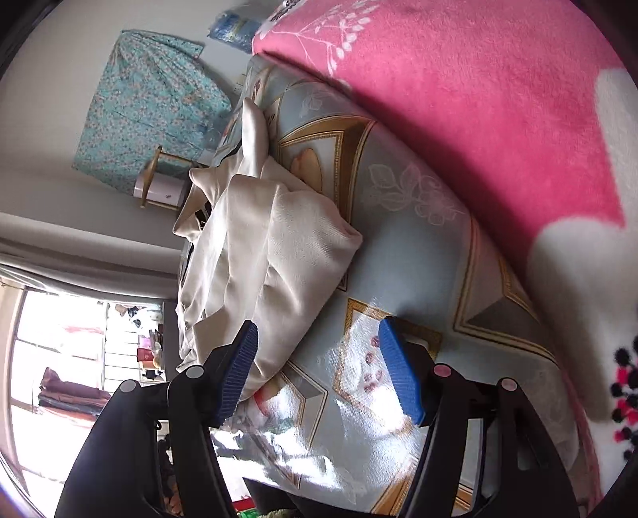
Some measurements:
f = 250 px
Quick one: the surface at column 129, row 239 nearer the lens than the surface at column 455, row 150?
nope
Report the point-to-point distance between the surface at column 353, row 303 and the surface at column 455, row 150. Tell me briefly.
Around 10.7 centimetres.
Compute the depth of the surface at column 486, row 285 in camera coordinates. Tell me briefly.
8.8 centimetres.
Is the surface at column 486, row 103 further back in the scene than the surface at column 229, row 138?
nope
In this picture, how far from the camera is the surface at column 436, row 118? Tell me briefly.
Depth: 11.1 centimetres.
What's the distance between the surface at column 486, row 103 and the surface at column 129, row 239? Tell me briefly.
~198.8 centimetres
